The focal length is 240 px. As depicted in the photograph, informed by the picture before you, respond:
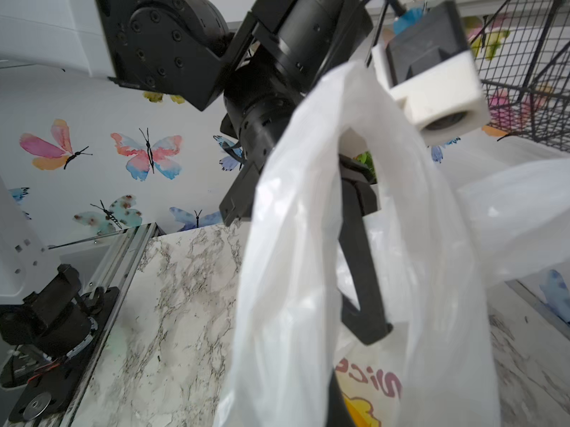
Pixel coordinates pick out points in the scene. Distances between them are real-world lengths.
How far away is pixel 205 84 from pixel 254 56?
0.138ft

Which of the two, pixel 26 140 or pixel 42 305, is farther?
pixel 26 140

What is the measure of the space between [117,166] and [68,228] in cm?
20.9

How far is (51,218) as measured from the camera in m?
0.621

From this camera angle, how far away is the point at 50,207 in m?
0.608

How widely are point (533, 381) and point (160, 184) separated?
78.3 cm

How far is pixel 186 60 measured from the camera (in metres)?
0.143

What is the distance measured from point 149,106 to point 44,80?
175 mm

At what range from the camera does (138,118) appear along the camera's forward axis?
0.557m

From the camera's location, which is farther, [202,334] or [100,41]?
[202,334]

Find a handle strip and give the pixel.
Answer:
(290, 258)

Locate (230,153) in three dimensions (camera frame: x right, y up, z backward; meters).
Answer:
(-0.136, 0.144, -0.623)

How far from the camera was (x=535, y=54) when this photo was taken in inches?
12.31

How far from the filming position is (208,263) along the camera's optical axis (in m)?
0.542

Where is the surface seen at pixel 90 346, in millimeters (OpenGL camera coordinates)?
(-318, -205, -418)

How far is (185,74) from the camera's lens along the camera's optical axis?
0.481 feet

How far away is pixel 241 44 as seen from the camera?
0.477 ft

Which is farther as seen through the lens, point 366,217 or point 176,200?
point 176,200
